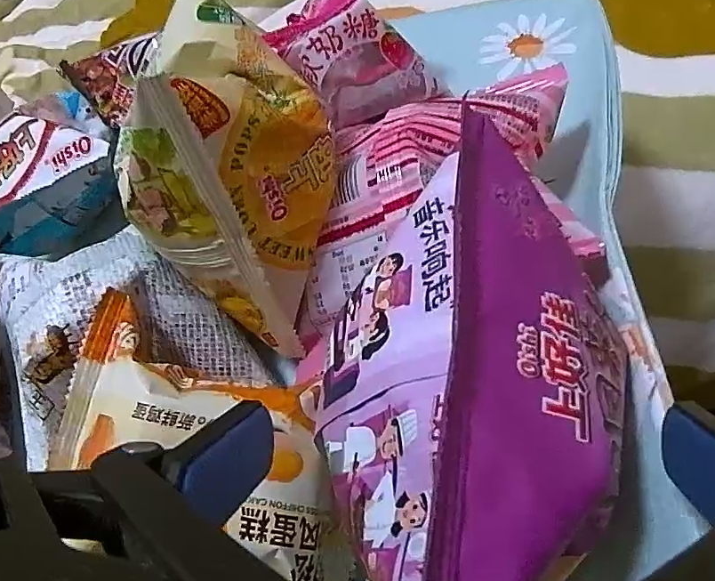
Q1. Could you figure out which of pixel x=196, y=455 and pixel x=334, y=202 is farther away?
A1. Pixel x=334, y=202

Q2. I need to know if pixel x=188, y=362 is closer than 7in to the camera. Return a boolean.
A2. False

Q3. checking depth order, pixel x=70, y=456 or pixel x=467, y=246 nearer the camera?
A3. Pixel x=467, y=246

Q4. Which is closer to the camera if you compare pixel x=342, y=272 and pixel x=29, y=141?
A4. Pixel x=342, y=272

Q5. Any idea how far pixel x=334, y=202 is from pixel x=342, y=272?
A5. 1.0in

